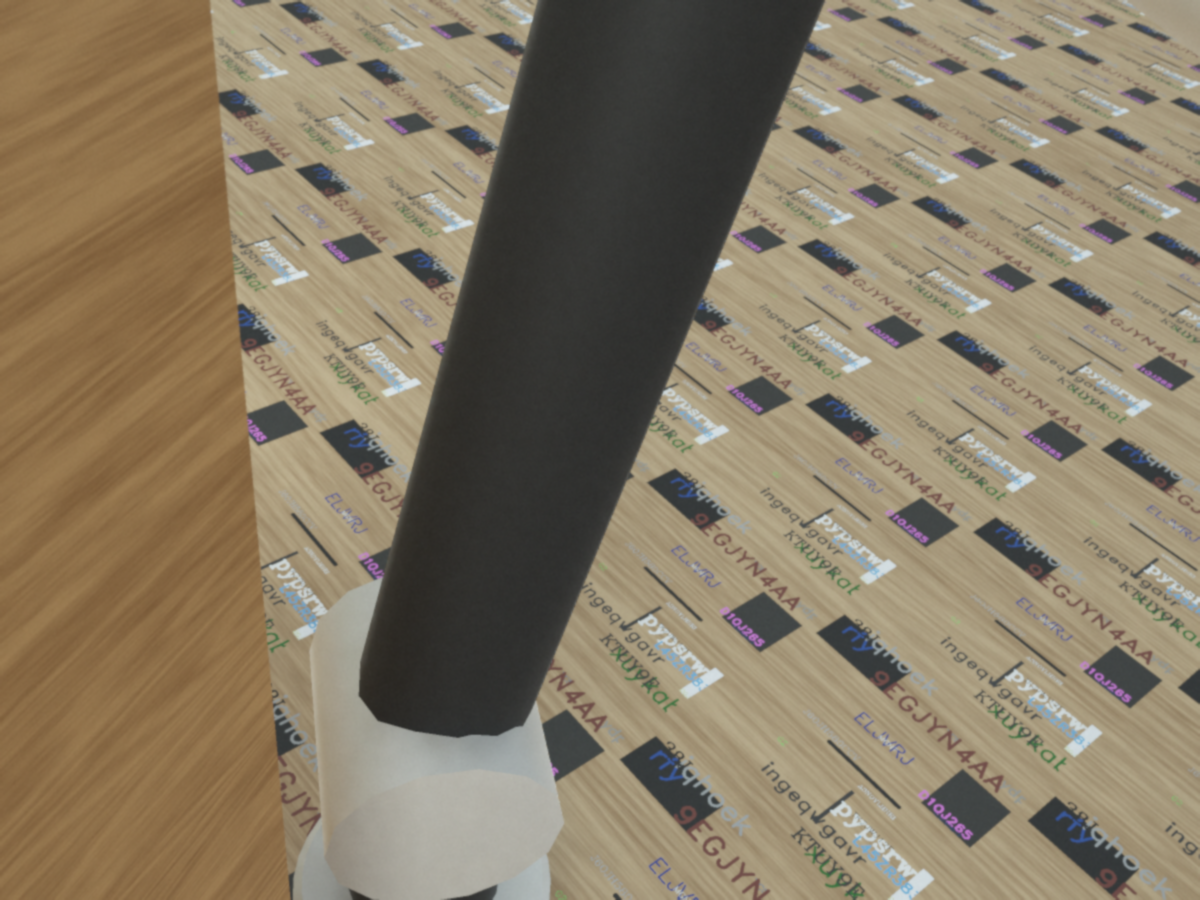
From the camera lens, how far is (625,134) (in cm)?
30.2

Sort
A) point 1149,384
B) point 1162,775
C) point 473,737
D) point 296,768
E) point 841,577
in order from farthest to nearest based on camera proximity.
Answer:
point 1149,384 > point 841,577 > point 1162,775 > point 296,768 > point 473,737

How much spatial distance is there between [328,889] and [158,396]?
1.353ft

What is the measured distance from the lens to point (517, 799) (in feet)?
1.500

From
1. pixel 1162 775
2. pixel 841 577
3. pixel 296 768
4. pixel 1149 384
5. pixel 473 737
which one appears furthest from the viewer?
pixel 1149 384

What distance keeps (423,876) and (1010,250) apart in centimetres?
86.4

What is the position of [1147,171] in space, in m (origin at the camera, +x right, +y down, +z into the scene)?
(0.569, -0.290, 1.291)

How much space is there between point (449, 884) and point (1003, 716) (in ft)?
1.246

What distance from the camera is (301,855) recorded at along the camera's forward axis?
1.881 feet

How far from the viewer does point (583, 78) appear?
0.984ft

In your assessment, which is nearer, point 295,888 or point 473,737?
point 473,737

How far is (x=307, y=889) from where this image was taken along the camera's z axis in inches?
22.00

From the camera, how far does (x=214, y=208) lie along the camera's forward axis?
20.2 cm

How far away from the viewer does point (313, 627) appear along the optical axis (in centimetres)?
71.5

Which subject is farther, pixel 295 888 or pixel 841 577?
pixel 841 577

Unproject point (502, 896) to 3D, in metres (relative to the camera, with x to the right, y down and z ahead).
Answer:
(-0.045, 0.204, 0.567)

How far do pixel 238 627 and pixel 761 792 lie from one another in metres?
0.459

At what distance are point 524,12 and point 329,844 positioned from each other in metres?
1.151

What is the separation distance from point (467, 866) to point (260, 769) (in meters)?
0.201

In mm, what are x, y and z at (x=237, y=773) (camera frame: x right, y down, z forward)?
(-85, 76, 290)

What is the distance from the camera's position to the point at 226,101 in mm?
1169

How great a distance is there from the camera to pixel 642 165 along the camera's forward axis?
0.307m
